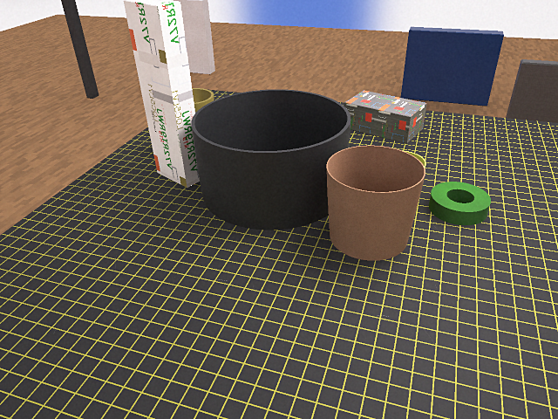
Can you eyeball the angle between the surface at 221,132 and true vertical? 1 deg
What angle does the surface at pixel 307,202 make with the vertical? 1 deg
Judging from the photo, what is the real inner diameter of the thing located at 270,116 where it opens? 186 mm
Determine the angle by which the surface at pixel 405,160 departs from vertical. 3 deg
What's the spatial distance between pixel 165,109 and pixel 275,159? 181 mm
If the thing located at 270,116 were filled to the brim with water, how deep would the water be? 99 mm
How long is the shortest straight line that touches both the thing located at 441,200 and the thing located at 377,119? 150 mm
